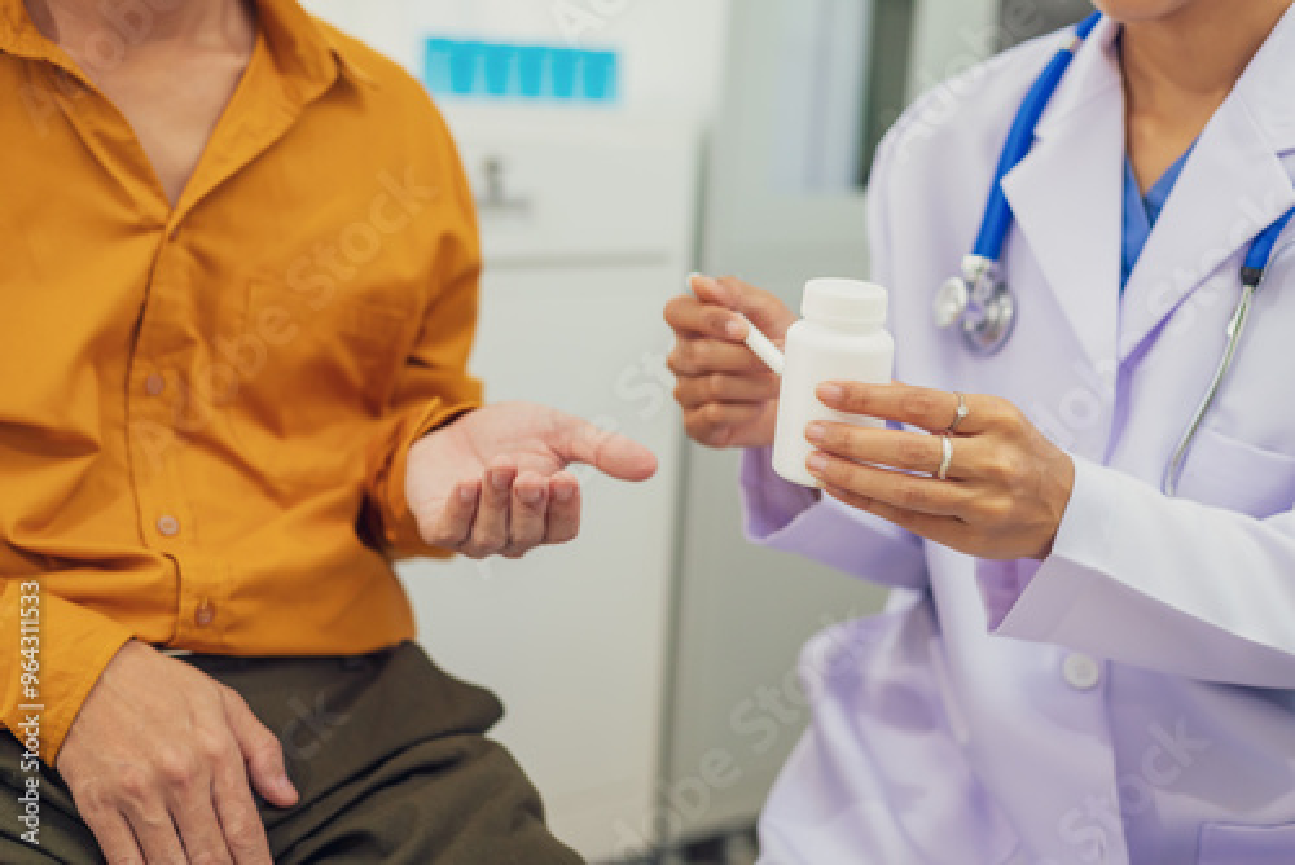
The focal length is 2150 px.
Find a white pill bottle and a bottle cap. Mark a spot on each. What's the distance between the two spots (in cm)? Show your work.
White pill bottle: at (830, 358), depth: about 108.0 cm
Bottle cap: at (845, 301), depth: about 107.3 cm
Gap in the image plane: about 2.9 cm
Depth gap = 108.0 - 107.3 = 0.7 cm
Total distance = sqrt(gap in the image plane^2 + depth gap^2) = sqrt(2.9^2 + 0.7^2) = 3.0 cm
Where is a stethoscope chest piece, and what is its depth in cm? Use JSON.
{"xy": [977, 306], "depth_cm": 127.5}
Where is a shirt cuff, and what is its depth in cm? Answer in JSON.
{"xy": [397, 472], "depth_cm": 127.4}
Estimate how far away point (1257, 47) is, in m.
1.24
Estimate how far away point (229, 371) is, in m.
1.25
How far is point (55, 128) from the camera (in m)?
1.18
